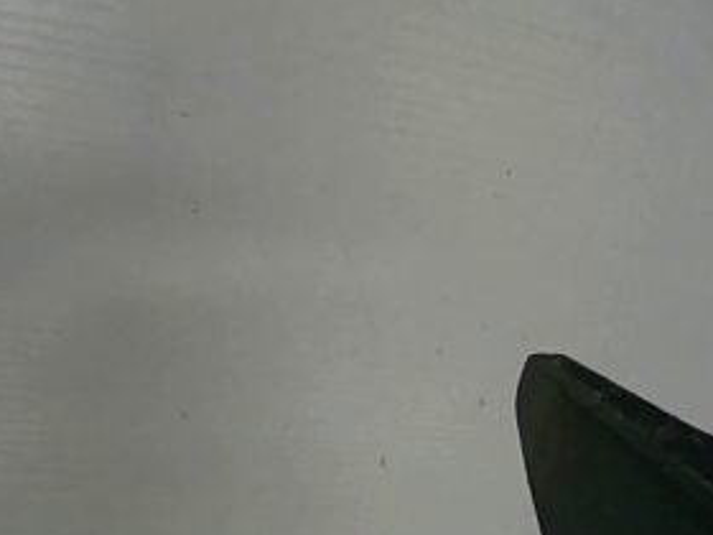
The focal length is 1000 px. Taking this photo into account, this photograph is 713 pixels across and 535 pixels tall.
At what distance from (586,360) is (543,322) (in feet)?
0.081

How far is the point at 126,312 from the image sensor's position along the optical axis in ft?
0.851

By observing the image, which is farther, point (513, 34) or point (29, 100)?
point (513, 34)

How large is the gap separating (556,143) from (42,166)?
162mm

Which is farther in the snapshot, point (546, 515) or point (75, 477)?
point (75, 477)

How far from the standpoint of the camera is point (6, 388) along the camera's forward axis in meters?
0.247

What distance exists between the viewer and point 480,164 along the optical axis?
30.8 cm

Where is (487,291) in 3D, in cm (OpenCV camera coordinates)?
(4.0, 0.7, 31.7)

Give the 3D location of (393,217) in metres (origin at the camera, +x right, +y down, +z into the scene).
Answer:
(0.010, -0.015, 0.295)

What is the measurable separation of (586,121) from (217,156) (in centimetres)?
12.7

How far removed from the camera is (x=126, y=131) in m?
0.252

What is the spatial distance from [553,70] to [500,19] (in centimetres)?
2.6

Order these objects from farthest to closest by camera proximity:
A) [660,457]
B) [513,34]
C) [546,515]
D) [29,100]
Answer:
[513,34] → [29,100] → [546,515] → [660,457]

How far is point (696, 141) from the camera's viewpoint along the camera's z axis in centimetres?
35.1

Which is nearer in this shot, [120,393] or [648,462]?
[648,462]

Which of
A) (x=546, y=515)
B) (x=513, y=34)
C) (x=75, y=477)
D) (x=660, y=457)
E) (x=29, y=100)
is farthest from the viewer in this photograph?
(x=513, y=34)

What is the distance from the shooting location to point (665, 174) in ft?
1.134

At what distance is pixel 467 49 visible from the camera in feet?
0.980

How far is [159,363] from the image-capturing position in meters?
0.266

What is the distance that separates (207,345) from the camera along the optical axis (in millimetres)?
272

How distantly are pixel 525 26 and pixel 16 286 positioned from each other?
0.557ft

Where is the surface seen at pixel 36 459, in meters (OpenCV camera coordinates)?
(-0.083, 0.050, 0.254)

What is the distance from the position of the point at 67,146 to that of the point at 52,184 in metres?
0.010
